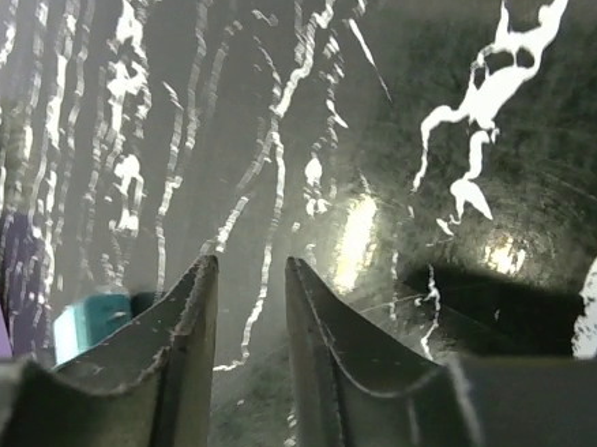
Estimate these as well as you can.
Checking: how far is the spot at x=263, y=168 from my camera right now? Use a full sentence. The distance from the camera to the spot at x=263, y=168 is 7.9 in.
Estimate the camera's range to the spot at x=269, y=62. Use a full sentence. The spot at x=269, y=62 is at a depth of 7.9 in.
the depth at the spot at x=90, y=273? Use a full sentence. Along the camera's viewing axis, the spot at x=90, y=273 is 12.2 in out.
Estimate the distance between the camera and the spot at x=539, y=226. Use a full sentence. The estimated depth of the spot at x=539, y=226 from the camera is 5.1 in.
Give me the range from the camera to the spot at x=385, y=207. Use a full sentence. The range from the camera to the spot at x=385, y=207 is 6.4 in.
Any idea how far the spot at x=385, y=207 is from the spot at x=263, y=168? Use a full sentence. The distance separating the spot at x=385, y=207 and the spot at x=263, y=168 is roughly 2.3 in.
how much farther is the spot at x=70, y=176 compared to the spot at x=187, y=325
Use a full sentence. Compared with the spot at x=187, y=325, the spot at x=70, y=176 is farther from the lens by 9.6 in.
